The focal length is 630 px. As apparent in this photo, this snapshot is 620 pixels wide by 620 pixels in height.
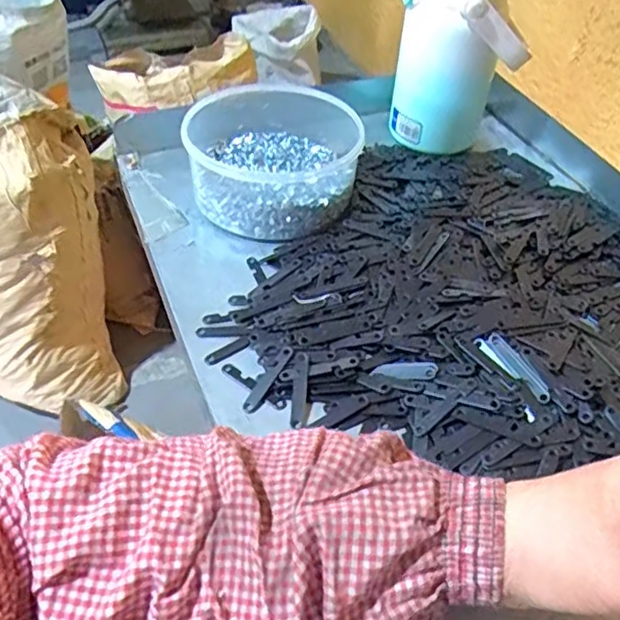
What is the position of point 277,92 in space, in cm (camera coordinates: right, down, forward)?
(-3.0, -20.0, 57.9)

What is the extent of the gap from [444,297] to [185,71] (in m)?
0.943

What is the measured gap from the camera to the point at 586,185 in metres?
0.603

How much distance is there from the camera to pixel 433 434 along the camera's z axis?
0.386 meters

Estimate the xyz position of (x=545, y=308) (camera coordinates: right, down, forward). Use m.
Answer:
(0.168, -0.001, 0.452)

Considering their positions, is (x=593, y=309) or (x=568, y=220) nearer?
(x=593, y=309)

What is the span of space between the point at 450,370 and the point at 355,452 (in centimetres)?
14.3

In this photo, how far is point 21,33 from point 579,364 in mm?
1411

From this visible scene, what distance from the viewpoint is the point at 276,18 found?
241.0 cm

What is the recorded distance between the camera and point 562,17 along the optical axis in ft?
5.161

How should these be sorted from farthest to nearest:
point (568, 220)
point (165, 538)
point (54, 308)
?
point (54, 308), point (568, 220), point (165, 538)

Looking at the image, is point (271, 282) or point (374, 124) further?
point (374, 124)

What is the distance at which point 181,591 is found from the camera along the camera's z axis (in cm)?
26.6

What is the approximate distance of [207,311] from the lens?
463 mm

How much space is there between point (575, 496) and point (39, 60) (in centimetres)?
157.2

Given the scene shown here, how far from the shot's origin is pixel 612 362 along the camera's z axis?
1.416ft

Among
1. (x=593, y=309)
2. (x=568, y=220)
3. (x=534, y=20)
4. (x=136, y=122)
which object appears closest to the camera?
(x=593, y=309)

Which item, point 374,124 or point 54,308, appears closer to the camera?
point 374,124

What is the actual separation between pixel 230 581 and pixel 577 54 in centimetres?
161.6

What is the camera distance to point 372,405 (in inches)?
15.74

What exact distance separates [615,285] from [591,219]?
7.4 cm

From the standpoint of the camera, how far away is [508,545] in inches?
10.37

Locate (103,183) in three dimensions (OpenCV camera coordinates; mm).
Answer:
(-507, -309, 1547)
